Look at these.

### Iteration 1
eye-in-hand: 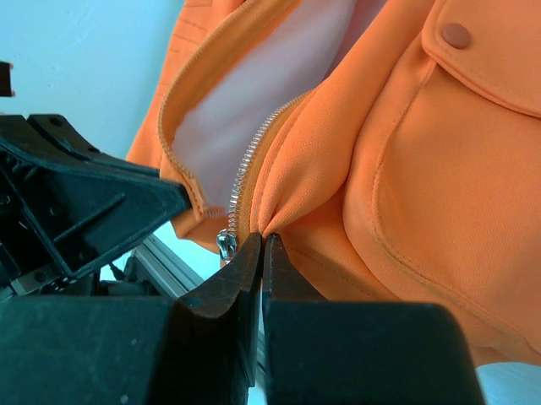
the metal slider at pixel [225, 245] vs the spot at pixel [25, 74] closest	the metal slider at pixel [225, 245]
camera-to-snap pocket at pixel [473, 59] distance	166 millimeters
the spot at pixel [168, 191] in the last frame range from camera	166 millimeters

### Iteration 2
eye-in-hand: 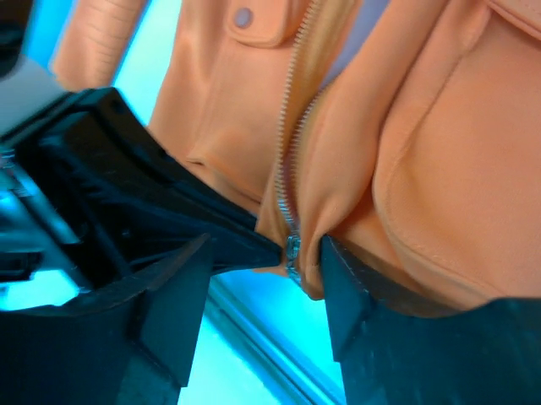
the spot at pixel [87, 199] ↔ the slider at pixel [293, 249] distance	102 millimeters
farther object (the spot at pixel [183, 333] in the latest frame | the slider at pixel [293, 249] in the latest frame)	the slider at pixel [293, 249] in the latest frame

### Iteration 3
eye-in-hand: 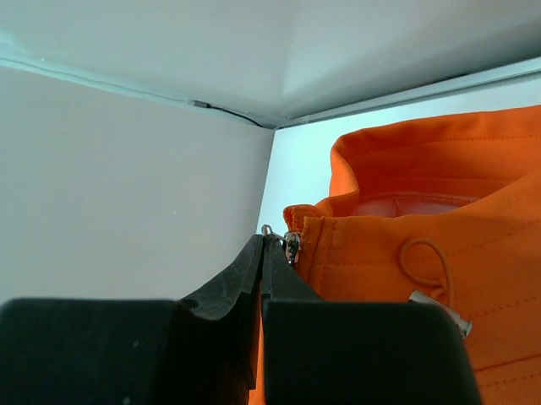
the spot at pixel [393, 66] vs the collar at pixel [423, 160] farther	the spot at pixel [393, 66]
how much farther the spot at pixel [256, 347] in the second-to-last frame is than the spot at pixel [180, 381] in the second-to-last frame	139 millimeters
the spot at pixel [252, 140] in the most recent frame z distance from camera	725 millimeters
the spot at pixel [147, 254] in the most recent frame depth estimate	682 millimeters
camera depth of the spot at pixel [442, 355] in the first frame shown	30 millimeters
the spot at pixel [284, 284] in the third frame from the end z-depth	88 millimeters
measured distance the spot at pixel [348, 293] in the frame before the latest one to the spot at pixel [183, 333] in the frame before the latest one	57 millimeters
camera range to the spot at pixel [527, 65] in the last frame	241 millimeters
